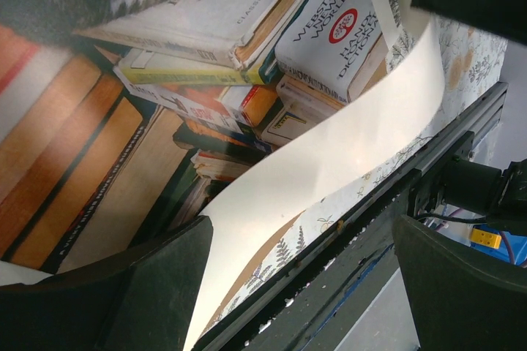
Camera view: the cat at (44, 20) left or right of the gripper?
left
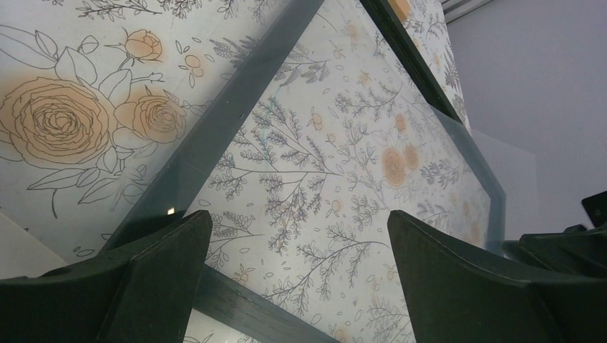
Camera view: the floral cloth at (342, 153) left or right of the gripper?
right
